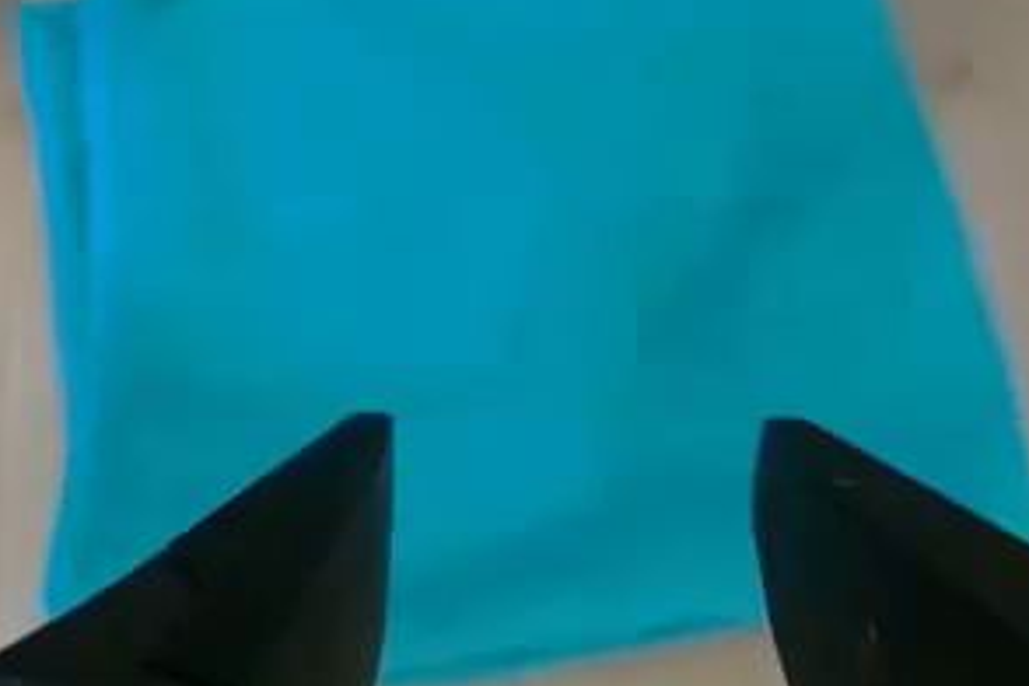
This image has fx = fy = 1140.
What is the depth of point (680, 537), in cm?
19.1
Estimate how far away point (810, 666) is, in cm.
9.2
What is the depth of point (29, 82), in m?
0.225
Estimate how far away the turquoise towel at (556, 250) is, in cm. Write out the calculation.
Physical size ~ 16.5 cm
Endpoints: (58, 327), (944, 191)
Apparent size = sqrt((944 - 58)**2 + (327 - 191)**2) = 896 px
Depth = focal length * physical size / apparent size = 1140 * 16.5 / 896 = 21.0 cm
